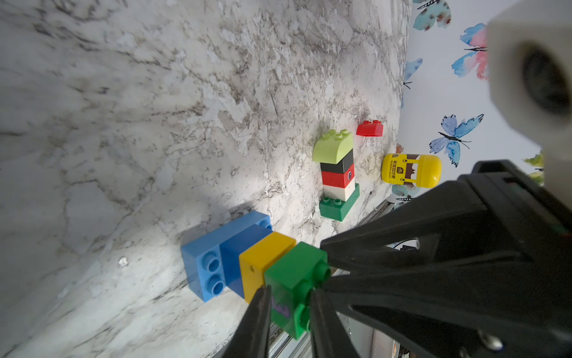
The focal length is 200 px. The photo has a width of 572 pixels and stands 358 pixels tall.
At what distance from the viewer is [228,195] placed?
153 millimetres

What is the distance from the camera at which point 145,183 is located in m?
0.11

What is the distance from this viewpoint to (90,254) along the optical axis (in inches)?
3.75

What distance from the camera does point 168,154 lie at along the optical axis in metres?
0.12

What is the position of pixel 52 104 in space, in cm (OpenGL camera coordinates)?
(-9.5, 3.0, -8.1)

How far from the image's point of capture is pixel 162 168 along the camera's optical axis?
115mm

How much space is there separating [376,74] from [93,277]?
1.533 feet

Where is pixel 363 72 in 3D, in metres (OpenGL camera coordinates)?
(0.129, 0.175, -0.343)

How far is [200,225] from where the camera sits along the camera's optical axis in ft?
0.45

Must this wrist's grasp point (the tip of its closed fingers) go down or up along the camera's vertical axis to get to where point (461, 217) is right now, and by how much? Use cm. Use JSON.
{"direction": "up", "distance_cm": 3.6}

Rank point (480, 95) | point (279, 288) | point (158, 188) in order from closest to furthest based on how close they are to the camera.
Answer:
point (279, 288)
point (158, 188)
point (480, 95)

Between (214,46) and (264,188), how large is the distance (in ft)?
0.35

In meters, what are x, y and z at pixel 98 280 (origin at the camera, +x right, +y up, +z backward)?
(-0.094, -0.045, -0.099)

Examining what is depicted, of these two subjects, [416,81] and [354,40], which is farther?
[416,81]

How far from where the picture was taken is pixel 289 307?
8.9 centimetres

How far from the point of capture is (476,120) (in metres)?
0.56

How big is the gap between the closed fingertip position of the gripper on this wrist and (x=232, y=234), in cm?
6.0

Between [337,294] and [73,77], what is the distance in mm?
146

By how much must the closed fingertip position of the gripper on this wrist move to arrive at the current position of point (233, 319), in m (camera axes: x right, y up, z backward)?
(-0.048, -0.061, -0.079)

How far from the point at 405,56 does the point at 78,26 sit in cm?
72.6

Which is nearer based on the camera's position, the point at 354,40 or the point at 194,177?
the point at 194,177

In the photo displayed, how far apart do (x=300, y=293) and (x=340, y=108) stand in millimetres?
253

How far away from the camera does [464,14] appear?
550 millimetres

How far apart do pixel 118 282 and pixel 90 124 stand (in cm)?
7.5

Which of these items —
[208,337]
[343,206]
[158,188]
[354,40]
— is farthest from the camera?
[354,40]

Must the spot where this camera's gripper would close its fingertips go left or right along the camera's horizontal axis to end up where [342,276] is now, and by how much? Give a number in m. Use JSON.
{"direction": "right", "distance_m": 0.026}

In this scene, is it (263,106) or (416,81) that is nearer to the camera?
(263,106)
